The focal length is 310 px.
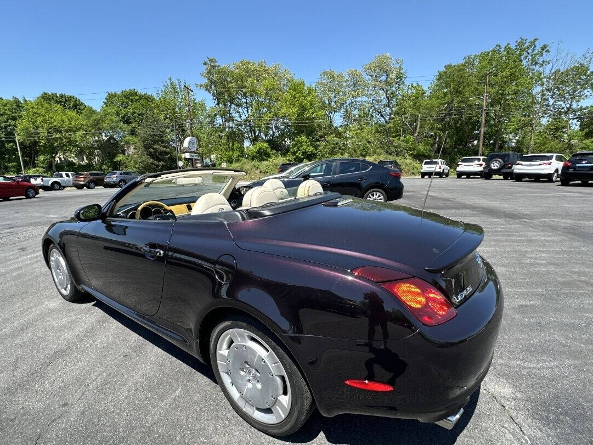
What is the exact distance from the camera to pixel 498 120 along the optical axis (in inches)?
1674

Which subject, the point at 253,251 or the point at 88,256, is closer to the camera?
the point at 253,251

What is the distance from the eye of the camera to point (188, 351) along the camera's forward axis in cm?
202

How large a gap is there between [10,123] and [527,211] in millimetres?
60125

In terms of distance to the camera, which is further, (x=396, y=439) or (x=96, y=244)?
(x=96, y=244)

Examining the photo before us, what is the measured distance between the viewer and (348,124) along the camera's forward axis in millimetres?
41932

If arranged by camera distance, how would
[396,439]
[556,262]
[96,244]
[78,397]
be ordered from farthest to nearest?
[556,262] > [96,244] > [78,397] > [396,439]

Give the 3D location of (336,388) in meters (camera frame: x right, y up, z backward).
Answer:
(0.18, -0.77, -1.45)

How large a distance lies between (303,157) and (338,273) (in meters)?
36.8

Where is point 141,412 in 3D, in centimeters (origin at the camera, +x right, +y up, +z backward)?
(-95, -117, -187)

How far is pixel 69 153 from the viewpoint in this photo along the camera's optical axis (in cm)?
4272

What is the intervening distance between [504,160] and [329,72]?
27726 mm

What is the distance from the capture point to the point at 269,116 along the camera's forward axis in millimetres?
39172

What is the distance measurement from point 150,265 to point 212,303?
0.69 metres

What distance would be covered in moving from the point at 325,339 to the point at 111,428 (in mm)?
1417

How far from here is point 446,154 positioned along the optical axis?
48.1 meters

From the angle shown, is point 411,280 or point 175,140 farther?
point 175,140

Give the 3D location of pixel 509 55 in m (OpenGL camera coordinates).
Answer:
(27.08, 21.26, -40.98)

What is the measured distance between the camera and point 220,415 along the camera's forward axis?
187 cm

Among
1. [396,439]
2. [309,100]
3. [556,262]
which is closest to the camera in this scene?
[396,439]

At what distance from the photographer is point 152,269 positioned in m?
2.12

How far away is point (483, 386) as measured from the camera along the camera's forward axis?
2.07 metres

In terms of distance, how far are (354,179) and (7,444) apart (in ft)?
28.0
